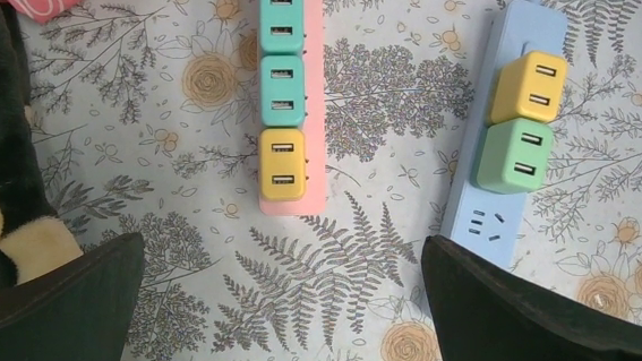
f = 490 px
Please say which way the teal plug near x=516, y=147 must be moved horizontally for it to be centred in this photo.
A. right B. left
B
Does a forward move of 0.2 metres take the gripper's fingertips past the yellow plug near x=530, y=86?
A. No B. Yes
B
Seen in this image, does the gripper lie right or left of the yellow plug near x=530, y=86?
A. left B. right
A
